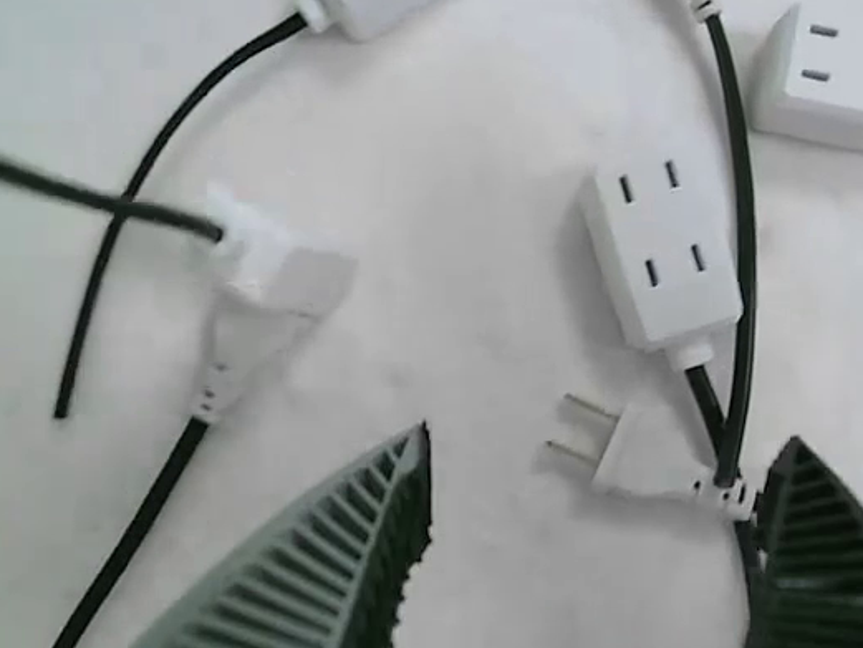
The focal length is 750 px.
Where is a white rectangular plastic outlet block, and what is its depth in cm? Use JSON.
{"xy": [661, 249], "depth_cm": 17.3}
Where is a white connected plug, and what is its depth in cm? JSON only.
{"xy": [303, 284], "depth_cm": 16.9}
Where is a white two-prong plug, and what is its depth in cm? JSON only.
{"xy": [640, 466], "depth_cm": 18.2}
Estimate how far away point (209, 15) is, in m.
0.18
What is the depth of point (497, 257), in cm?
18.1
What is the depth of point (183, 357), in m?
0.18
